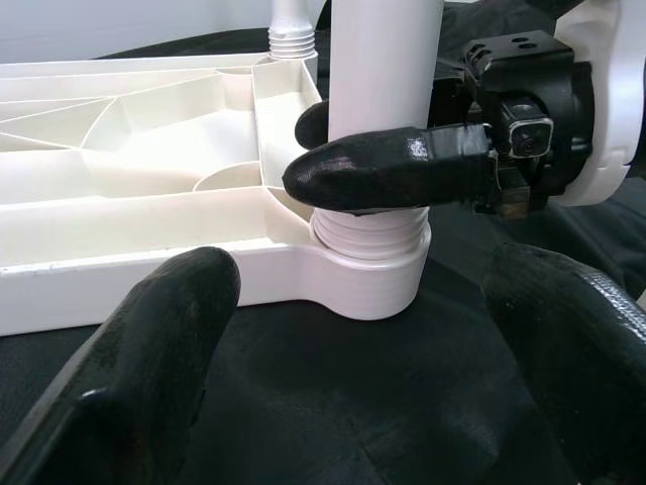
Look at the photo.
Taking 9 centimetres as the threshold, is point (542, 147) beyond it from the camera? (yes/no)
yes

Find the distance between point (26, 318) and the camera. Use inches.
5.7 inches

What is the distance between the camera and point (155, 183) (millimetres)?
203 millimetres

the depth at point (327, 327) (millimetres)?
162 millimetres

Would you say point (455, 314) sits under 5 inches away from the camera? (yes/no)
no

